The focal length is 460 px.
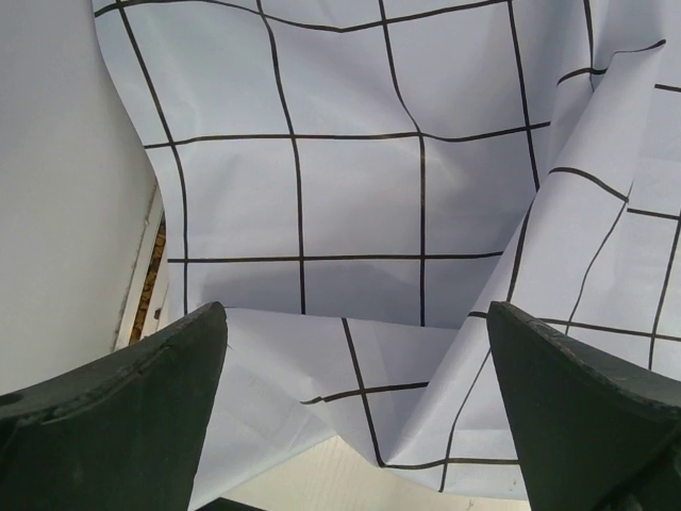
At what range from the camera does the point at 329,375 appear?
269mm

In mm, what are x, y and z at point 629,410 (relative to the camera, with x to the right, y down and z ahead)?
(45, 24, 69)

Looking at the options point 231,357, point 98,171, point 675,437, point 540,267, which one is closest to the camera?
point 675,437

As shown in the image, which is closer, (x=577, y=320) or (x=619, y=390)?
(x=619, y=390)

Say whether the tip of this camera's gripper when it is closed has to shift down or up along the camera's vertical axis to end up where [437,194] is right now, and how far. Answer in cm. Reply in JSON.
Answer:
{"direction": "up", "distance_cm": 5.9}

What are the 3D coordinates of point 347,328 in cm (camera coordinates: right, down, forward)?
(0.5, 4.5, 28.4)

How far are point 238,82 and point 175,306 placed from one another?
0.519 ft

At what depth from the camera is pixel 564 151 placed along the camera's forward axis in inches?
9.42

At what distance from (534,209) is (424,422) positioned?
0.406ft

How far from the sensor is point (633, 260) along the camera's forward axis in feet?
0.989

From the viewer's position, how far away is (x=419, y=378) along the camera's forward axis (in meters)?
0.264

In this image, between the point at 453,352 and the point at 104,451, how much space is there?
181mm

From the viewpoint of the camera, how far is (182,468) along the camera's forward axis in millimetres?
113

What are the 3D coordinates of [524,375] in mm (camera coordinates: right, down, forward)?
(47, 31, 115)

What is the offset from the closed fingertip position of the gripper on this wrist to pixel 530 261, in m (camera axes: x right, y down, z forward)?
(0.093, -0.015, 0.082)

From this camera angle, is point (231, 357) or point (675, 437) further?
point (231, 357)

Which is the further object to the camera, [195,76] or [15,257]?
[195,76]

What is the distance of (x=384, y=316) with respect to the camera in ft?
1.030

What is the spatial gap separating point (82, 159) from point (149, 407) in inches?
9.01

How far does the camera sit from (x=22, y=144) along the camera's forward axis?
229mm

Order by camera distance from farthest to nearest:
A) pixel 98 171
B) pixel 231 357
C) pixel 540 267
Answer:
pixel 231 357 > pixel 98 171 > pixel 540 267

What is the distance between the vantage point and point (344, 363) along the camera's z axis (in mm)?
271

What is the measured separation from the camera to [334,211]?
0.307 metres

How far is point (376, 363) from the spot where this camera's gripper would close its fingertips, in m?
0.129

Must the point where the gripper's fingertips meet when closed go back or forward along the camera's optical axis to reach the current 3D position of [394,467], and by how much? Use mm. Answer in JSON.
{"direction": "forward", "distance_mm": 76}

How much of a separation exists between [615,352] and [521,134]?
0.164m

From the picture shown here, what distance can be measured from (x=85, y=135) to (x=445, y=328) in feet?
0.836
